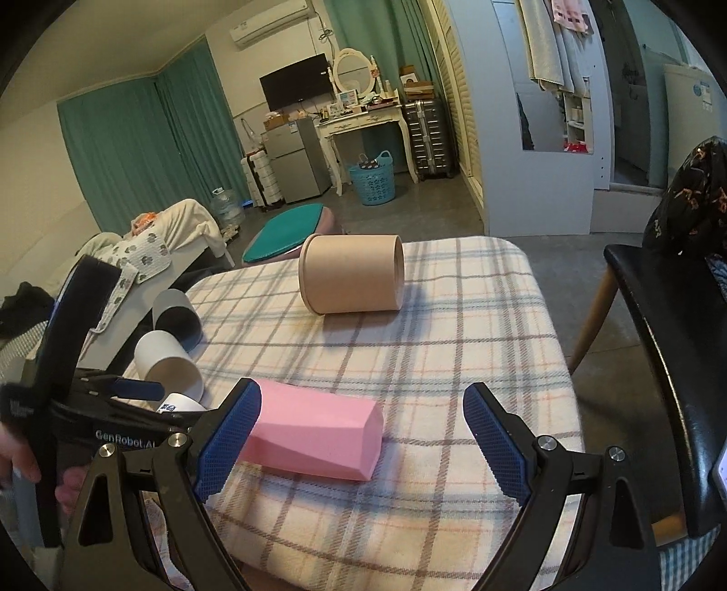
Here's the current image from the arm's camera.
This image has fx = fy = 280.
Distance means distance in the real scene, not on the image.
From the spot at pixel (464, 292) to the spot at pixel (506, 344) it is 81 mm.
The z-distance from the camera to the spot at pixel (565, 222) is 1107 mm.
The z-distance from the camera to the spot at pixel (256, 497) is 165 mm.
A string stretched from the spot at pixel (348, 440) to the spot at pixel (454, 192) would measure 2078 mm.
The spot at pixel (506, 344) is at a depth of 215 mm.
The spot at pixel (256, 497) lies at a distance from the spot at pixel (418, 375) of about 163 mm.
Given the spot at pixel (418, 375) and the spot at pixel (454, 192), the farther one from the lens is the spot at pixel (454, 192).
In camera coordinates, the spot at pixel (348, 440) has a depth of 141 mm.
